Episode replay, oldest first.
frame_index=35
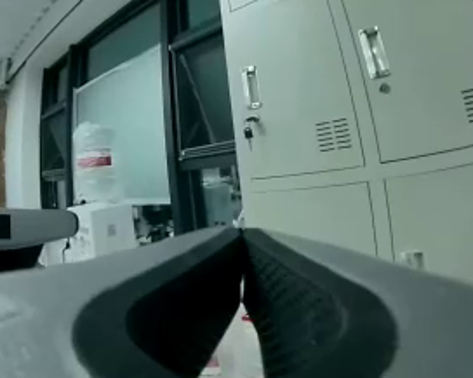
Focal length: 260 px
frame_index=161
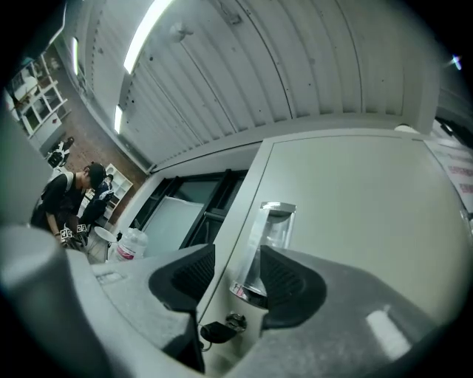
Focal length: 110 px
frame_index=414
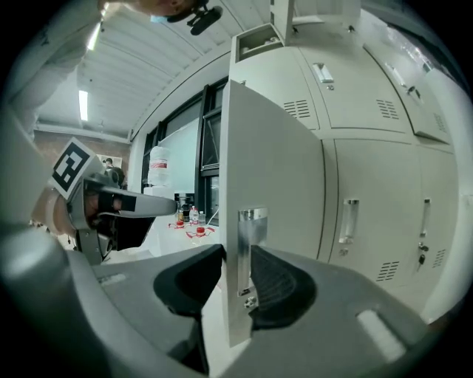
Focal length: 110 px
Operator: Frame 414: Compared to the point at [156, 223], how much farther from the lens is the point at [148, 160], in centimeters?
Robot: 160.0 centimeters
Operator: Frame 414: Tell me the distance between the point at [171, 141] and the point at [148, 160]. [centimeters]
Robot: 136.4 centimeters
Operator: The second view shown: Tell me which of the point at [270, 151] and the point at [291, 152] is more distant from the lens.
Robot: The point at [270, 151]
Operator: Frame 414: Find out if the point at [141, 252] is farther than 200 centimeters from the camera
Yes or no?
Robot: No
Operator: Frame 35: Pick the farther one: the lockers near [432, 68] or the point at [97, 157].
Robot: The point at [97, 157]
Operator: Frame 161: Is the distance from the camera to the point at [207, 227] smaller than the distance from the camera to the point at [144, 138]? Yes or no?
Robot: Yes
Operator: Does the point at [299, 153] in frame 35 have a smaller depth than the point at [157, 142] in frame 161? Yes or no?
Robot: Yes
